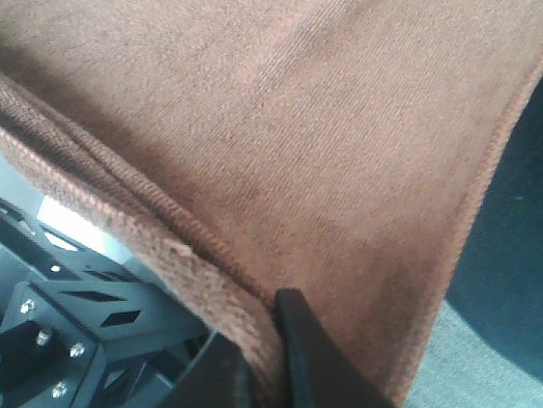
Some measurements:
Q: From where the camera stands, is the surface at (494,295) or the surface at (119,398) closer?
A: The surface at (494,295)
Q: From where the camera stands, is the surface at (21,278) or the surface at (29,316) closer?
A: The surface at (29,316)
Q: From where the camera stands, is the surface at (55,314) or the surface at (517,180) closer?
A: The surface at (517,180)
